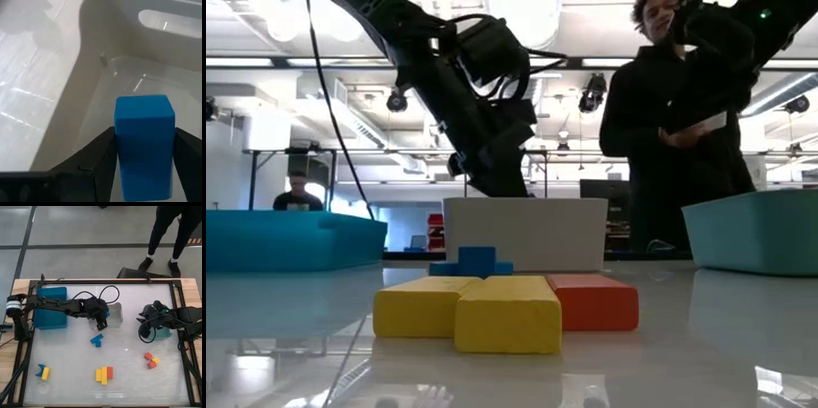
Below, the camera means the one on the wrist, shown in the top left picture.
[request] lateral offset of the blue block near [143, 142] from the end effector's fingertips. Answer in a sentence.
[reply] The side-to-side move that centers the gripper on the blue block near [143, 142] is 0.2 centimetres to the left.
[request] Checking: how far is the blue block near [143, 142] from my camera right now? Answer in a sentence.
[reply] Judging by eye, the blue block near [143, 142] is 9.7 centimetres from the camera.
